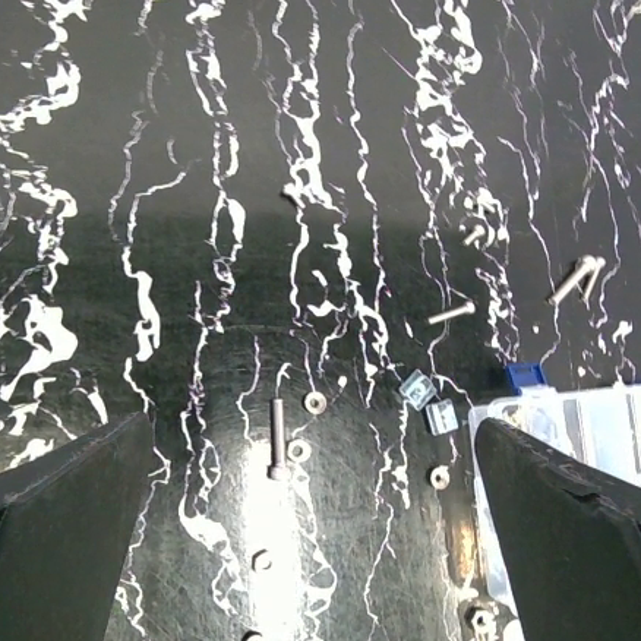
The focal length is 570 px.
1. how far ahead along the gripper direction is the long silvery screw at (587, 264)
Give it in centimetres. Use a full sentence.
Ignoring sideways offset, the long silvery screw at (587, 264) is ahead of the fingertips along the gripper's pointing direction by 24.7 centimetres.
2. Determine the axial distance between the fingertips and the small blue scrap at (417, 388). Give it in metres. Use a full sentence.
Along where the gripper points, the separation between its tips and the small blue scrap at (417, 388) is 0.145 metres.
